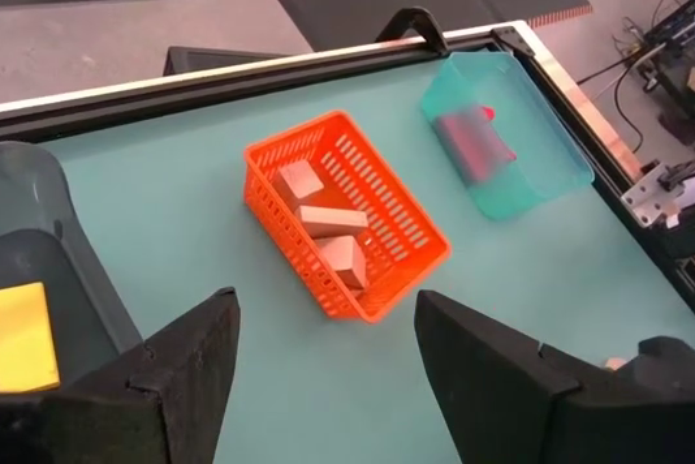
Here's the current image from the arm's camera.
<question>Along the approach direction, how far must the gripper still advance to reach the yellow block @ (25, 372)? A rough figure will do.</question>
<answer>9cm</answer>
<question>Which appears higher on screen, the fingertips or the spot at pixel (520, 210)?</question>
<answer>the spot at pixel (520, 210)</answer>
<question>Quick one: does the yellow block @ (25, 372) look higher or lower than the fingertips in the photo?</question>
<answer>lower</answer>
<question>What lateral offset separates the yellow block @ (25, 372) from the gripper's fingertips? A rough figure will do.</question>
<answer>left: 16cm</answer>
